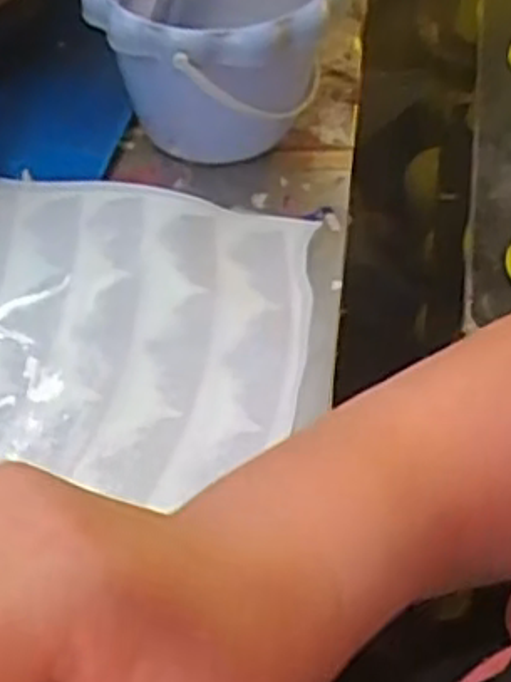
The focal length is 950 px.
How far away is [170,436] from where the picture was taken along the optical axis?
0.500 m

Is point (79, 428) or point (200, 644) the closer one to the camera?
point (200, 644)

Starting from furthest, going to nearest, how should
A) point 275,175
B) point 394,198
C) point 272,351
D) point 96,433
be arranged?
1. point 394,198
2. point 275,175
3. point 272,351
4. point 96,433

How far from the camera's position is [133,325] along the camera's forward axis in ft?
1.792

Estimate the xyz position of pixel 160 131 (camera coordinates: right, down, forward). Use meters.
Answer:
(-0.065, -0.142, 0.647)

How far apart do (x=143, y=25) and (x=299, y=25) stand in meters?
0.094

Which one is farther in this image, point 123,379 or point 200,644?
point 123,379

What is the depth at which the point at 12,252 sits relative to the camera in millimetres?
574

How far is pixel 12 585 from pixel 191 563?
0.159 ft

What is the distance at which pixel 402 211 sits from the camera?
135.9 cm

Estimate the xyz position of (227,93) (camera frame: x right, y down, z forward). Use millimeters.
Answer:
(-17, -148, 572)

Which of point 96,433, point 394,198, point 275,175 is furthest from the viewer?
point 394,198

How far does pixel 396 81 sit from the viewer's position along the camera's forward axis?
104.2cm

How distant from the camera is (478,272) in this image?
2.294 feet

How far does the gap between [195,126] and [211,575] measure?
47.1 centimetres

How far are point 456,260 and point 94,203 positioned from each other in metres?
0.858

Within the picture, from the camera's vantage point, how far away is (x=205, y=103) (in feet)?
1.947

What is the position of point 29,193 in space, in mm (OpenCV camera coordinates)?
(-148, -96, 617)

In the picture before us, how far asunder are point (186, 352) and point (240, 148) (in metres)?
0.179

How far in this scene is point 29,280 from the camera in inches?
22.12

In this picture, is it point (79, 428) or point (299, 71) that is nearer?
point (79, 428)

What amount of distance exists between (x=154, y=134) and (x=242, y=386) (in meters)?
0.218

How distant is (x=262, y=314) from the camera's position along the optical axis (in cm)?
56.3
